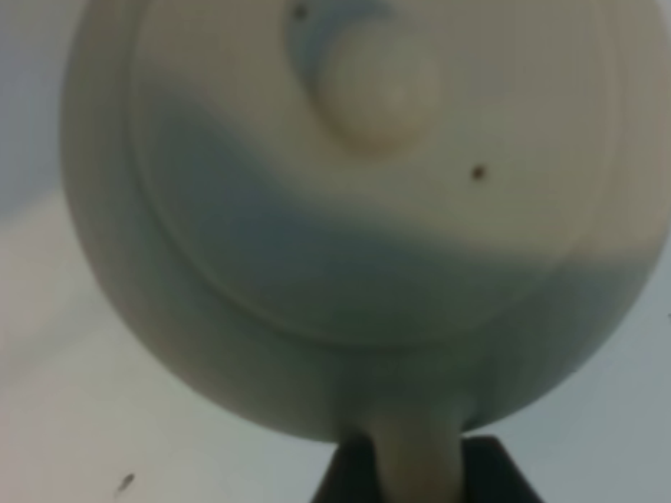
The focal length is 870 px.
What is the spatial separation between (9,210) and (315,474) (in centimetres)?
28.7

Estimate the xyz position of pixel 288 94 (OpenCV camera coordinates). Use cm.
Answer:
(-1.0, -3.5, 19.6)

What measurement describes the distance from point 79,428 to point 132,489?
5.5cm

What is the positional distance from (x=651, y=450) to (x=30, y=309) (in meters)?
0.333

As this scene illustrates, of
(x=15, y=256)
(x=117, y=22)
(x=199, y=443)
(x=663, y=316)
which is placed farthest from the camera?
(x=663, y=316)

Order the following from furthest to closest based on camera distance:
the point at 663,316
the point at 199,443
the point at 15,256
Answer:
1. the point at 663,316
2. the point at 199,443
3. the point at 15,256

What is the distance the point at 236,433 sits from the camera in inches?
14.62

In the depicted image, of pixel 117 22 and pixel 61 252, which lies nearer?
pixel 117 22

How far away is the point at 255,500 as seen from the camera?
424mm

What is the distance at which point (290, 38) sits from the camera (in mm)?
194

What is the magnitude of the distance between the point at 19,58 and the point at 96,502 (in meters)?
0.175

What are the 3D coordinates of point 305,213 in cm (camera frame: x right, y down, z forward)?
(-0.7, -0.9, 19.6)

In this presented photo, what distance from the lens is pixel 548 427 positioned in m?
0.431

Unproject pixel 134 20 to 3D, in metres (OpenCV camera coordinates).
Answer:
(-0.043, -0.049, 0.191)

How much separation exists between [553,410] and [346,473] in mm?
344

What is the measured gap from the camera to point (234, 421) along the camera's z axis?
36.5 centimetres

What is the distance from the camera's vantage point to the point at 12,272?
22.9 cm

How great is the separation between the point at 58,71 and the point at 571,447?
326 mm

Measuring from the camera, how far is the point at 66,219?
9.23 inches

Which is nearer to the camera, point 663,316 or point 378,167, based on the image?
point 378,167

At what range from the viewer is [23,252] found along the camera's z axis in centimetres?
22.8

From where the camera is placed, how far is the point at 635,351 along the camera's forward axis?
42.0 centimetres

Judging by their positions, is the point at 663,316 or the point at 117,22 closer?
the point at 117,22
